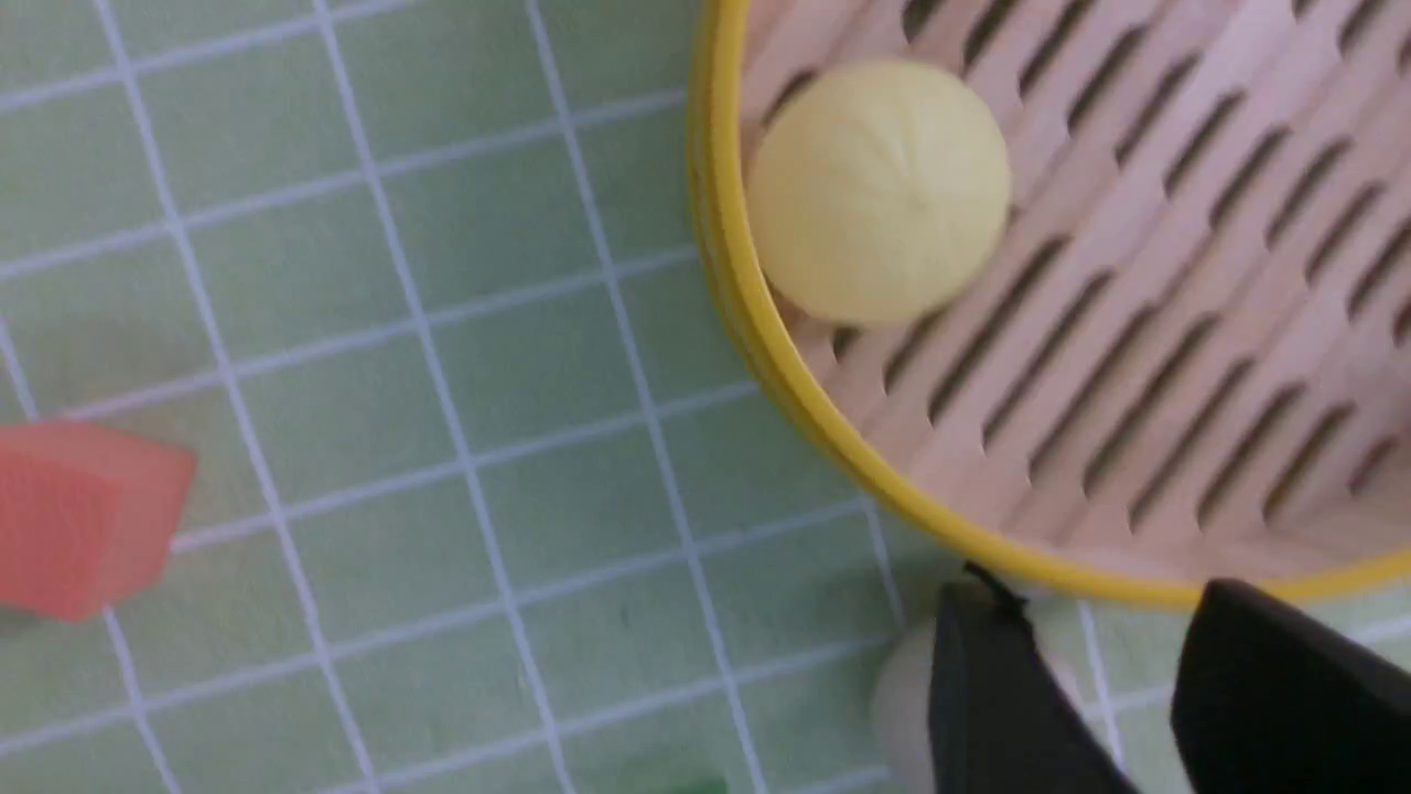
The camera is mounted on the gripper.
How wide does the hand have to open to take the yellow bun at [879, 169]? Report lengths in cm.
I'd put it at 5.3cm.
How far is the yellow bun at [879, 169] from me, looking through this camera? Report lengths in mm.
Depth: 188mm.
